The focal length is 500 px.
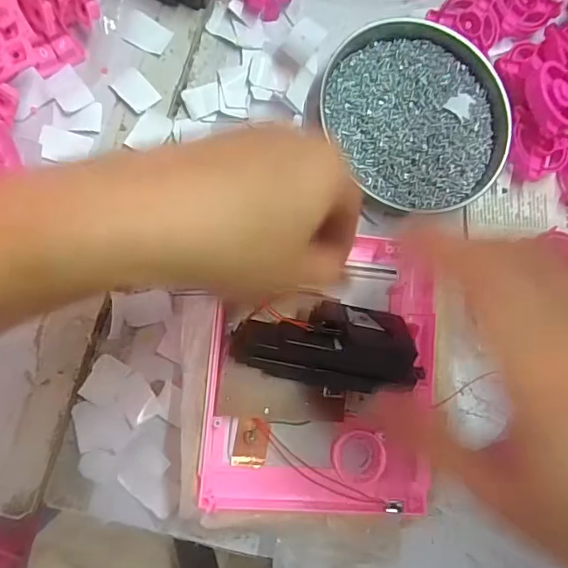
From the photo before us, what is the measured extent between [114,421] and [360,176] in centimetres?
22.7

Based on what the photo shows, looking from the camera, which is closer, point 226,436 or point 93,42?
point 226,436

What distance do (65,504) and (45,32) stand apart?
28.5 centimetres

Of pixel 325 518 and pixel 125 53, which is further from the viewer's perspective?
pixel 125 53

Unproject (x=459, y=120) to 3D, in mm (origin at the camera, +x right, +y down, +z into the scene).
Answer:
(125, -117, 355)

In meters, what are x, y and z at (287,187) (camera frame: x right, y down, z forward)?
(0.001, -0.034, 0.176)

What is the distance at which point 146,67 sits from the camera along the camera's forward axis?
0.33 metres

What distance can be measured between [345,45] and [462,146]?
0.11 meters

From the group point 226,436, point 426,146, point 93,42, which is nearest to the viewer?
point 226,436

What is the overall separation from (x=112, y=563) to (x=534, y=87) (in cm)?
44.9

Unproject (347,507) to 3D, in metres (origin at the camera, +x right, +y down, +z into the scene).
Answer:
(0.037, 0.131, 0.294)

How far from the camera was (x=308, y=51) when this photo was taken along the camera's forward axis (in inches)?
13.14

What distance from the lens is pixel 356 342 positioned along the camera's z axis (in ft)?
0.91

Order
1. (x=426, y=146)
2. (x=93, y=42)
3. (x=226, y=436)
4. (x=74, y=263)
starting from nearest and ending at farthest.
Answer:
(x=74, y=263), (x=226, y=436), (x=93, y=42), (x=426, y=146)

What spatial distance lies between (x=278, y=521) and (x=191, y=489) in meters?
0.05

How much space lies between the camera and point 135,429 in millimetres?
307

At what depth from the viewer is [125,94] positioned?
0.32m

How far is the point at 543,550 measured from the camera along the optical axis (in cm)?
17.6

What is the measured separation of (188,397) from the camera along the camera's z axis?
11.24 inches

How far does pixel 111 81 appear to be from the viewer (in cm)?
32.2

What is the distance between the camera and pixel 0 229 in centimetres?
14.2

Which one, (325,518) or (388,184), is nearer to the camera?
(325,518)

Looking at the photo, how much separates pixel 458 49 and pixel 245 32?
0.506ft
